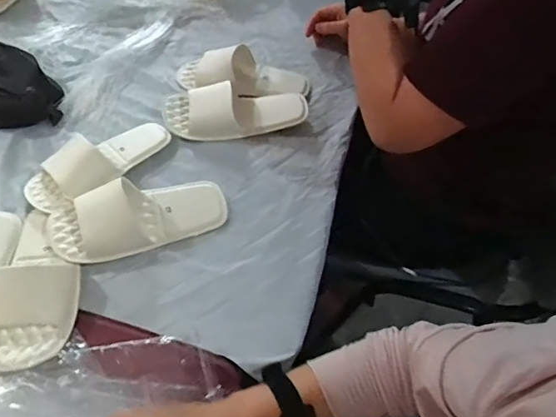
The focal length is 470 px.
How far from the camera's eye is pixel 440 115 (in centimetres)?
53.3

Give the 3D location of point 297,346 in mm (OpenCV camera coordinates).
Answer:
(23, 167, 571)

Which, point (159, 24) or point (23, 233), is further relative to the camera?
point (159, 24)

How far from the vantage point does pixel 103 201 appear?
59.9 cm

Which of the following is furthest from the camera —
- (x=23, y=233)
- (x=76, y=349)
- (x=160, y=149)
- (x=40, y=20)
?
(x=40, y=20)

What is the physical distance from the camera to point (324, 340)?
4.029ft

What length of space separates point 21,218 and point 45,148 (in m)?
0.14

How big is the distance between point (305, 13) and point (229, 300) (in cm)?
65.1

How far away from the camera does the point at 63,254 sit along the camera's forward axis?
60.4cm

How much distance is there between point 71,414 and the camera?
0.49 meters

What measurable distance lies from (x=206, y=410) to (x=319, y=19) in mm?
694

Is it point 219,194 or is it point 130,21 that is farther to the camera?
point 130,21

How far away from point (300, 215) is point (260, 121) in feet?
0.60

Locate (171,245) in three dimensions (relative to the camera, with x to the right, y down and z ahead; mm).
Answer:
(-145, 49, 633)

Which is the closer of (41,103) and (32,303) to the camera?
(32,303)

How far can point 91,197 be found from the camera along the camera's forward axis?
1.974 feet

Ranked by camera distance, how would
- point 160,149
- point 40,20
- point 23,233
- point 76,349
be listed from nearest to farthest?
point 76,349
point 23,233
point 160,149
point 40,20

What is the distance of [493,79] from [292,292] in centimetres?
56.6

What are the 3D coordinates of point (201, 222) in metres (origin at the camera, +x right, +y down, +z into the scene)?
(-0.107, 0.020, 0.654)

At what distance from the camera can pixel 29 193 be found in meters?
0.66

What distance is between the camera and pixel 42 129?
0.74 m

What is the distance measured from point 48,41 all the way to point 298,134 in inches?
19.75

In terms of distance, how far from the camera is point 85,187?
25.48 inches
